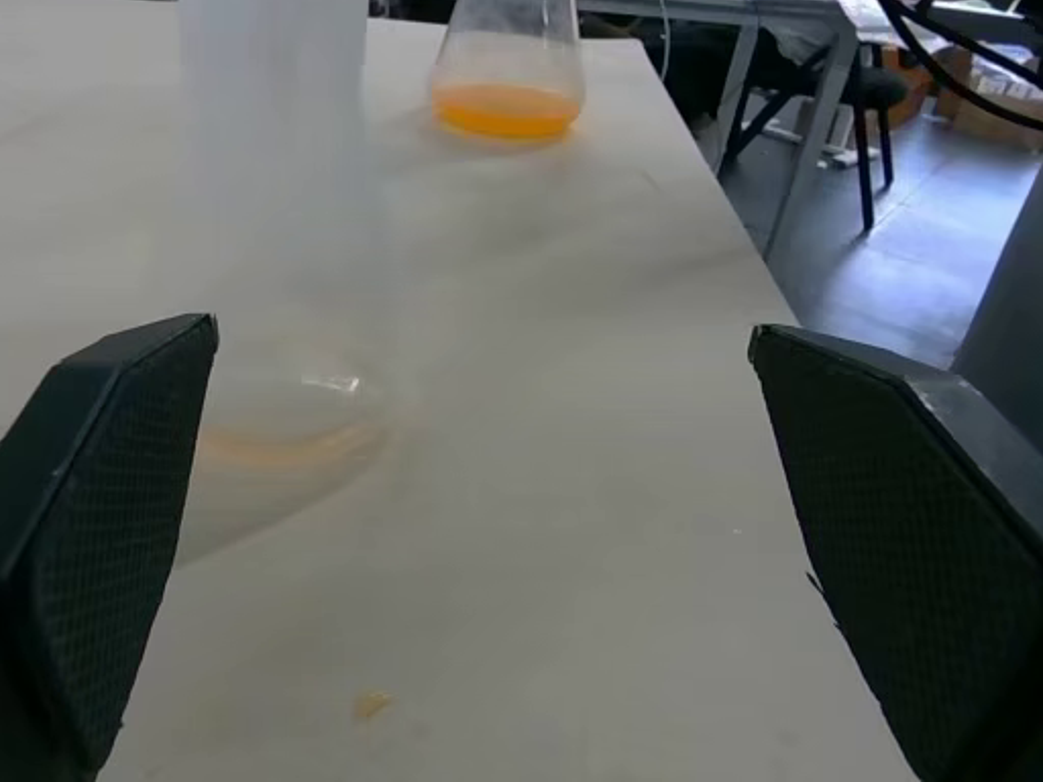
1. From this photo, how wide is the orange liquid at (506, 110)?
3.1 cm
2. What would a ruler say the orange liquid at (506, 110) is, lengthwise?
8.2 cm
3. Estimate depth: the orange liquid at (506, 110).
46.3 cm
